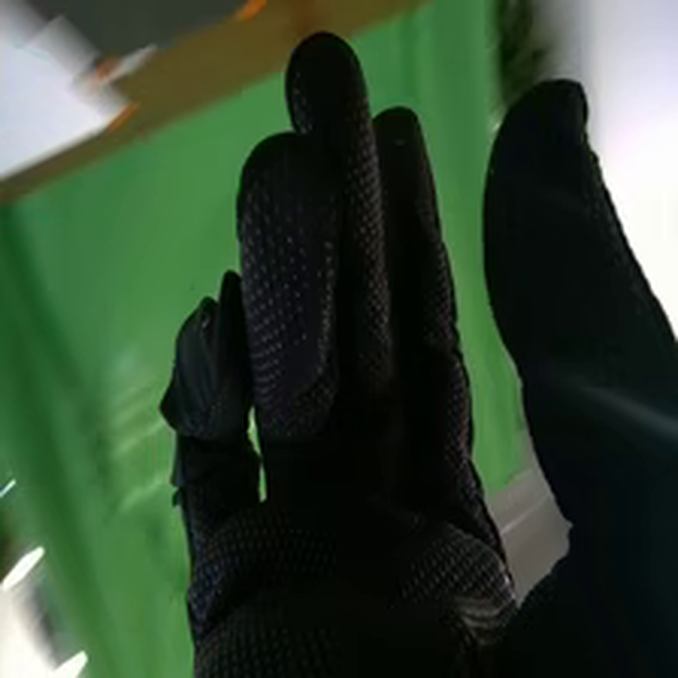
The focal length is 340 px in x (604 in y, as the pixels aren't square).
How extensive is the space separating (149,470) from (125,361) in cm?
23.8

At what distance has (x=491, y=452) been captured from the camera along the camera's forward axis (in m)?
1.544

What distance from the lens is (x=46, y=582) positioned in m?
1.148

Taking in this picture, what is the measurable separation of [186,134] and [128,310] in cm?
38.6

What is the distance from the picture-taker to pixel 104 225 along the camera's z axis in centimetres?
110.5

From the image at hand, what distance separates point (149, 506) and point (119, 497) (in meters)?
0.099

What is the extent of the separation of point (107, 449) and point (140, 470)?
0.113 metres

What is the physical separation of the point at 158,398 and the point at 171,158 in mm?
469

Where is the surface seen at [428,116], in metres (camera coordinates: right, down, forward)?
(0.324, -0.466, 1.284)

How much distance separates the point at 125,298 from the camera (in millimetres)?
1141

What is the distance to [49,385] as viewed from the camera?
3.632 feet

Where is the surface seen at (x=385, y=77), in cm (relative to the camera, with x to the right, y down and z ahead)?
(16.2, -54.1, 126.5)

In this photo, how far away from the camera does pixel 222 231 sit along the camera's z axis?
120.7cm

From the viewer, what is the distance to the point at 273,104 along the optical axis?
120.8 cm

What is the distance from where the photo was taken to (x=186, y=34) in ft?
0.801

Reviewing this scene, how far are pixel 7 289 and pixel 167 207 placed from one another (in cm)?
48.6

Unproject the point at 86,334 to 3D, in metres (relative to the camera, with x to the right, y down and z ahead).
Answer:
(-0.846, -0.004, 1.120)

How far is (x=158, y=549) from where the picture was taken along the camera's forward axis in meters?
1.267
